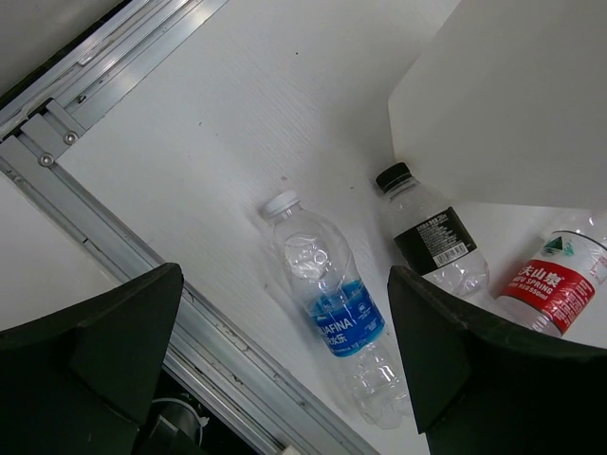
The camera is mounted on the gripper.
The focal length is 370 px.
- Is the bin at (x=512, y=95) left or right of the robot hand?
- right
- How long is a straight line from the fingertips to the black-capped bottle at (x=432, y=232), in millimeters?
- 206 mm
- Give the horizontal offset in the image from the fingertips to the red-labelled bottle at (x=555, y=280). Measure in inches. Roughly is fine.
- right 10 in
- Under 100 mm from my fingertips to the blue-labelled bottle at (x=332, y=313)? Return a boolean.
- false
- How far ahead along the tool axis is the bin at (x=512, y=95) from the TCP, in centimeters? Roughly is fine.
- 12 cm
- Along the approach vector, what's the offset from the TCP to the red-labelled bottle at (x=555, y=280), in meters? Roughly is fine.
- 0.10 m
